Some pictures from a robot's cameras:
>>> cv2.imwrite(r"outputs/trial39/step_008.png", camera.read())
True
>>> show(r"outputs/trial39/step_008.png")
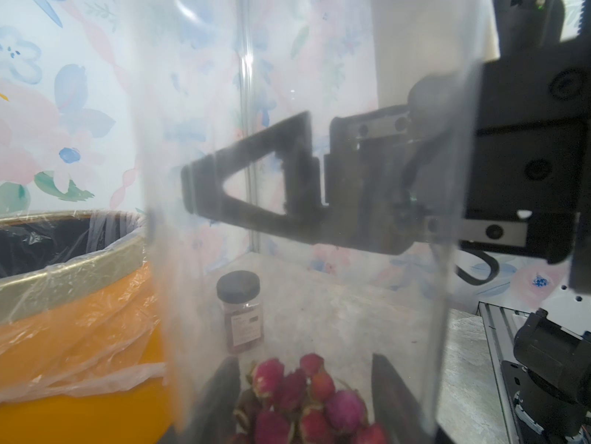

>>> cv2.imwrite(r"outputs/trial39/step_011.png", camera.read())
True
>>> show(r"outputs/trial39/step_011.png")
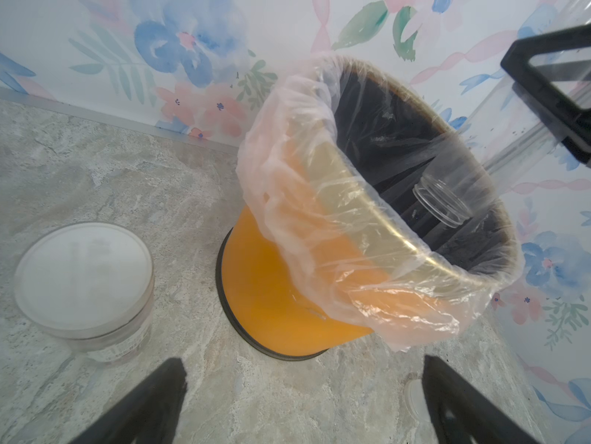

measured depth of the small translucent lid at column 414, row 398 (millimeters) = 390
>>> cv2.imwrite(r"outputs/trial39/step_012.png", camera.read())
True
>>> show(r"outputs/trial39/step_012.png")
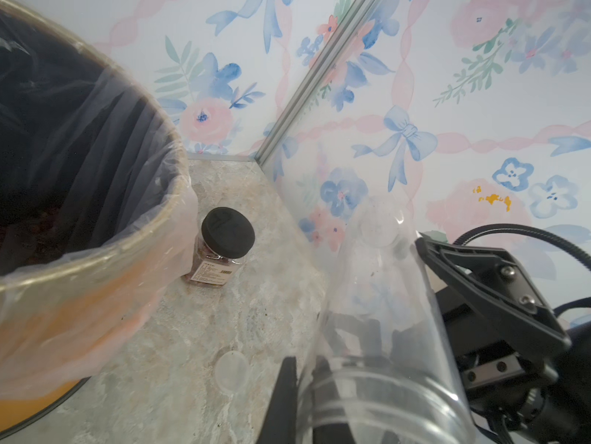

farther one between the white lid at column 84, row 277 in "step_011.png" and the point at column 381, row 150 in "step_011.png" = point at column 381, row 150 in "step_011.png"
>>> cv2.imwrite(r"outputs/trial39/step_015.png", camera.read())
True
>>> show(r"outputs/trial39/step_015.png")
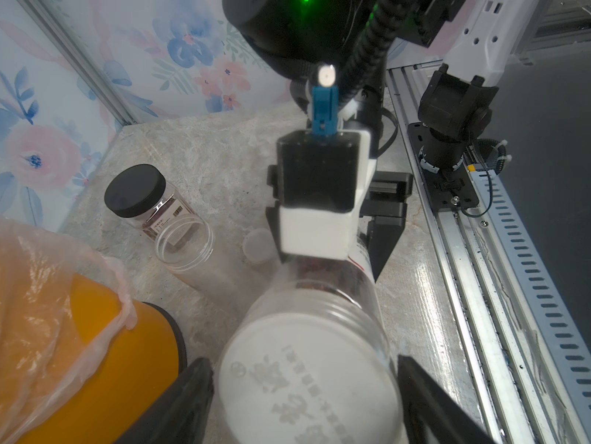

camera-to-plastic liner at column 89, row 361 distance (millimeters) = 202
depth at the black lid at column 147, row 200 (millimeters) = 366
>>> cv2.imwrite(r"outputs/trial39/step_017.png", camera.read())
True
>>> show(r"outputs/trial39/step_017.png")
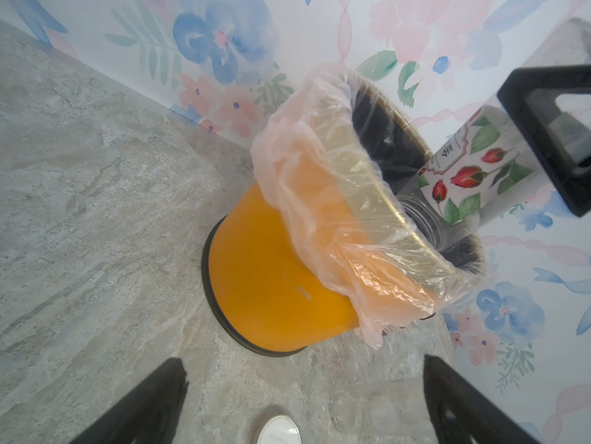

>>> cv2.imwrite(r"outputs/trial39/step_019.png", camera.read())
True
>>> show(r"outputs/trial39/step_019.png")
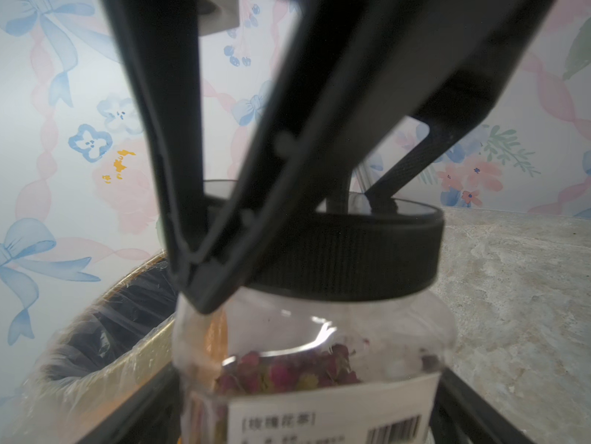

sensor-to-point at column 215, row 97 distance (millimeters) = 587
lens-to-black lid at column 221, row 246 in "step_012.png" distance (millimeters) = 374
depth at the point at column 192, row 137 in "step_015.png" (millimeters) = 608
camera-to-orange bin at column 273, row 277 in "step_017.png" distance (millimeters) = 246
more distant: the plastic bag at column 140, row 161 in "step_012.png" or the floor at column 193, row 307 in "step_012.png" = floor
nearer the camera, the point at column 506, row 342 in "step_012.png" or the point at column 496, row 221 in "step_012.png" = point at column 506, row 342 in "step_012.png"
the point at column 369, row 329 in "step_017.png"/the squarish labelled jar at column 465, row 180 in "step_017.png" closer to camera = squarish labelled jar at column 465, row 180 in "step_017.png"
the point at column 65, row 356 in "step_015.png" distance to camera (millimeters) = 193
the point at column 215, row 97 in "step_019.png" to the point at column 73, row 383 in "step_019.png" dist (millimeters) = 546
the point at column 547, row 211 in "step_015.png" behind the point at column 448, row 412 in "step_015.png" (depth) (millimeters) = 296
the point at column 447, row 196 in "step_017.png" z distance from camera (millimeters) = 170
